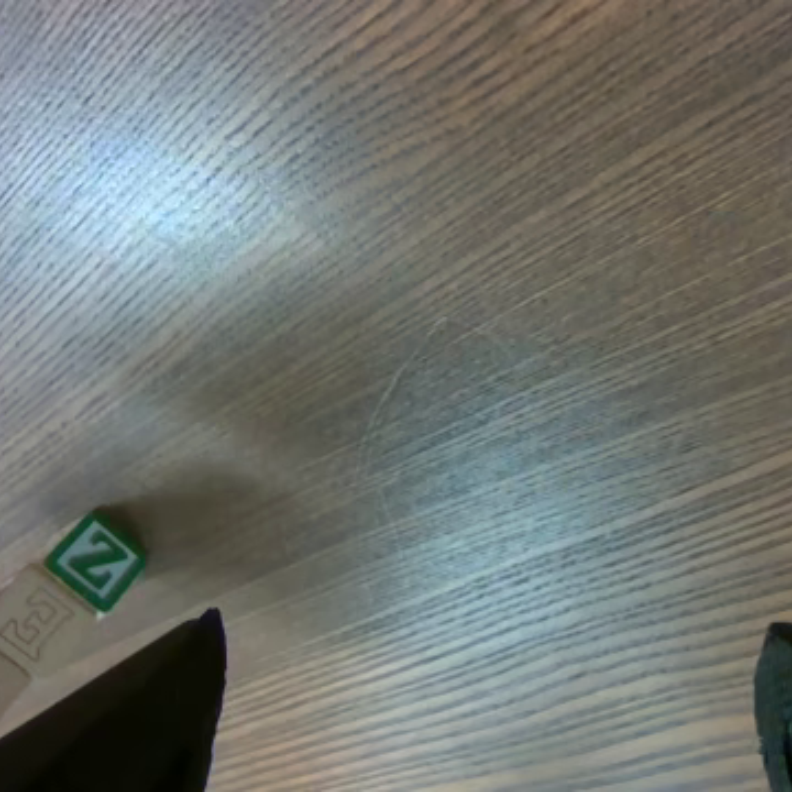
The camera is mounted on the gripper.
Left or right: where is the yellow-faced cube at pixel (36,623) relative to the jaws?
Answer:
left
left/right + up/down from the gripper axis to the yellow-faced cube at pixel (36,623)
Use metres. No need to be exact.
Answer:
0.15 metres to the left / 0.10 metres down
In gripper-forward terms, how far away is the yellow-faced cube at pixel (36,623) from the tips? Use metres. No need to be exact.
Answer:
about 0.11 metres
